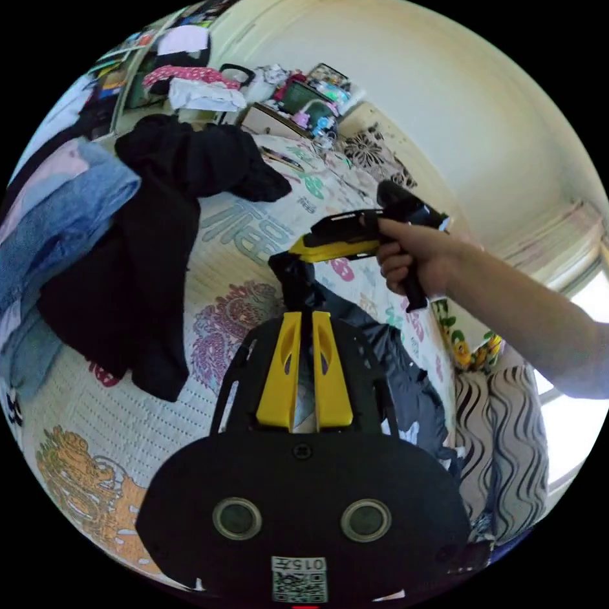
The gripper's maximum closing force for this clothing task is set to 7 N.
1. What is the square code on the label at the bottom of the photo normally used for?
It is normally scanned by a camera or reader to retrieve the information it encodes.
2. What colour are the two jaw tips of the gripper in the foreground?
The two jaw tips are yellow.
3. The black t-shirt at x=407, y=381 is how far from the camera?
About 45 centimetres.
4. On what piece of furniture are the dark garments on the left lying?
The dark garments are lying on the bed.
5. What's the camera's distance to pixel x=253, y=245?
About 33 centimetres.
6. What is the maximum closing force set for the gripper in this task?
The maximum closing force is set to 7 N.
